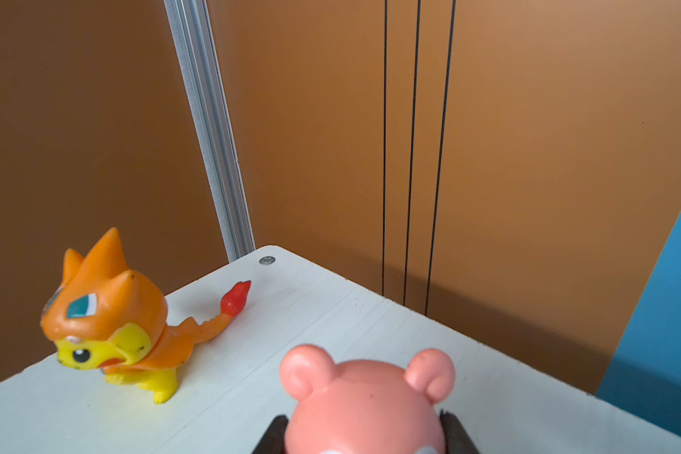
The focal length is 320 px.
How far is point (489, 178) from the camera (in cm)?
32.8
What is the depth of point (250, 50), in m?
0.461
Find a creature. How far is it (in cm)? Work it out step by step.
Position in the image: (364, 432)
Edge pixels: (284, 442), (445, 447)
Span in pixels = √((445 − 284)² + (447 − 442)²) = 161 px
Physical span ≈ 3.7 cm
Distance from the camera = focal length × physical span / span in pixels = 320 × 3.7 / 161 = 7.4 cm
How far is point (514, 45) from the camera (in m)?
0.271
